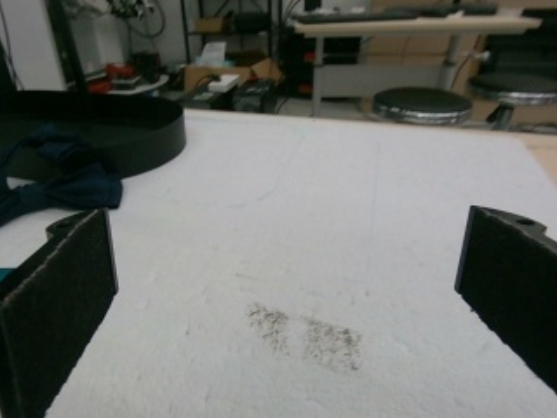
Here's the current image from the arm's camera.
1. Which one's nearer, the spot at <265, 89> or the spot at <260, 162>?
the spot at <260, 162>
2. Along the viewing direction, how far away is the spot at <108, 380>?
14.0 cm
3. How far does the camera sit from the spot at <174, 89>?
313.2 cm
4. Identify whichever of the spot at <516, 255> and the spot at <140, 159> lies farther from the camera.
the spot at <140, 159>
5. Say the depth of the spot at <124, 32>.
311.3 cm
